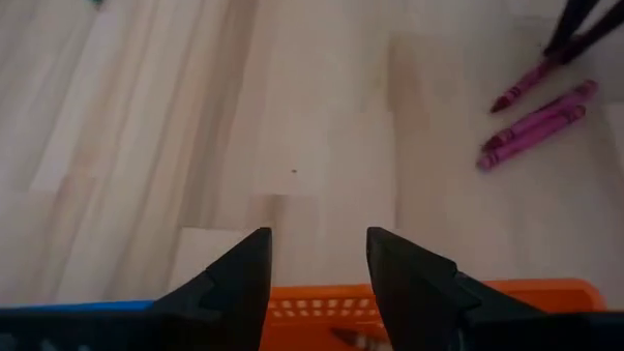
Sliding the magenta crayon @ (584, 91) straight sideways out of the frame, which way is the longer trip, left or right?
left
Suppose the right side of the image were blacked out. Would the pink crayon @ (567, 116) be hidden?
yes
